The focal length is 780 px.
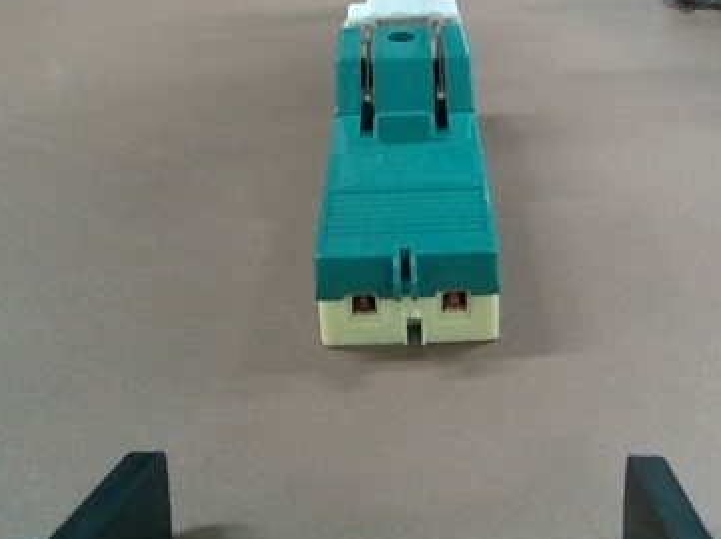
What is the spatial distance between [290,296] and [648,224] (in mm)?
109

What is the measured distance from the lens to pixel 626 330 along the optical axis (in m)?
0.192

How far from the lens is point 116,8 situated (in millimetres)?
423

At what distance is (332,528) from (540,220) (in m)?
0.118

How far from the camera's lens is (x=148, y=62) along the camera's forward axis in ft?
1.169

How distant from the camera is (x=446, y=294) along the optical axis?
0.186 metres

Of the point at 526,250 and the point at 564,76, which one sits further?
the point at 564,76

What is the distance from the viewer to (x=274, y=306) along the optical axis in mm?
211

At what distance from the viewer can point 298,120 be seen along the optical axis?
0.300 metres

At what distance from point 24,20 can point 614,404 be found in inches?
14.63

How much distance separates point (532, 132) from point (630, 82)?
0.207 feet

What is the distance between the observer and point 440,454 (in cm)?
16.7

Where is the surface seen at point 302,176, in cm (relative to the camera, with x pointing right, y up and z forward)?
(-1.9, 3.2, 26.6)

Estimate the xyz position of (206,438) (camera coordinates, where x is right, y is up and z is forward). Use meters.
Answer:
(-0.033, -0.037, 0.177)

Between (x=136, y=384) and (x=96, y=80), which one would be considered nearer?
(x=136, y=384)

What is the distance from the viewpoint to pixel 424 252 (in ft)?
0.579

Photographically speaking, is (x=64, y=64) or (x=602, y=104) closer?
(x=602, y=104)

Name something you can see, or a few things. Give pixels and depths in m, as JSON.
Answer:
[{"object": "load switch", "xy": [406, 202], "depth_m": 0.192}]
